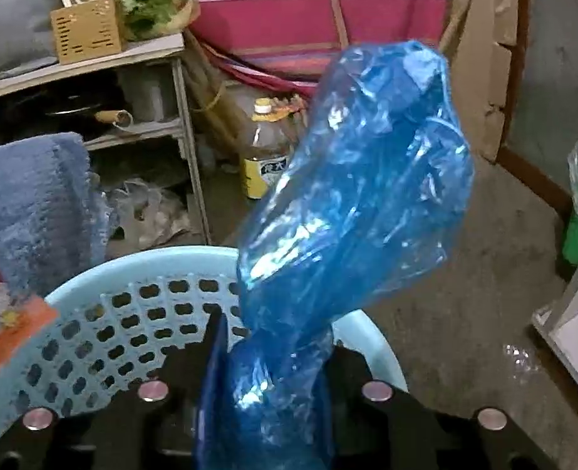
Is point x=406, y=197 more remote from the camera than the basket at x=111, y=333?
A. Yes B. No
B
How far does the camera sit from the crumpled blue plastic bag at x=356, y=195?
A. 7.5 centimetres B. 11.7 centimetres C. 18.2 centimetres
A
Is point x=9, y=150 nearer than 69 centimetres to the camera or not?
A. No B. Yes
B
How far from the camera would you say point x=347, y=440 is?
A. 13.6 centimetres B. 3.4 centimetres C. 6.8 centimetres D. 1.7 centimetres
C
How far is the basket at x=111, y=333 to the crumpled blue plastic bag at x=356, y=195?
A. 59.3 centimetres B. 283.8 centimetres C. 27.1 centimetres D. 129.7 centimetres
C
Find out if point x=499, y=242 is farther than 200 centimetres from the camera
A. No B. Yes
A
